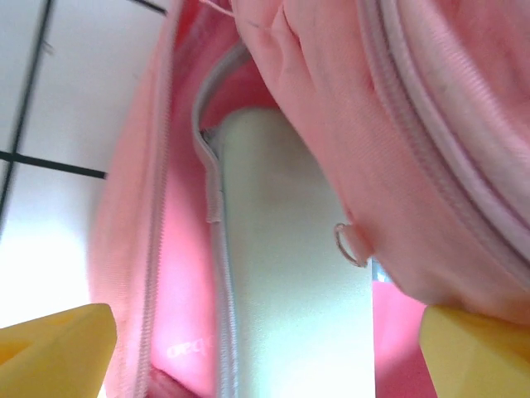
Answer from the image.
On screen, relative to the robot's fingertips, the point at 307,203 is higher.
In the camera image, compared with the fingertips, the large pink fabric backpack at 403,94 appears higher.
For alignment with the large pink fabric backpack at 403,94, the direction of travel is right.
